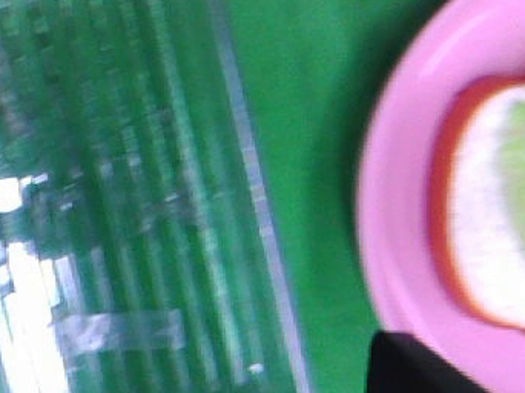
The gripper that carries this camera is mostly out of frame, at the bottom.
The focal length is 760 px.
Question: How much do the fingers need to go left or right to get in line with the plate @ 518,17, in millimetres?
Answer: 137 mm to the right

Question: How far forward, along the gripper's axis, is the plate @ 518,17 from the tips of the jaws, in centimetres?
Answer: 18.8 cm

